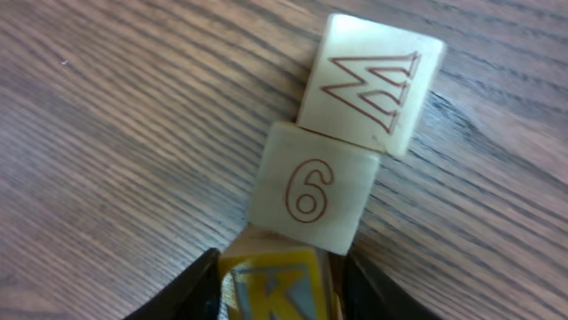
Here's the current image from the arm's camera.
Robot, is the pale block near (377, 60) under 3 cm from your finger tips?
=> no
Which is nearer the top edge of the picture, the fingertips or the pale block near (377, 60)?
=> the pale block near (377, 60)
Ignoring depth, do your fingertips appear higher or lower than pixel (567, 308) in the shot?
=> higher
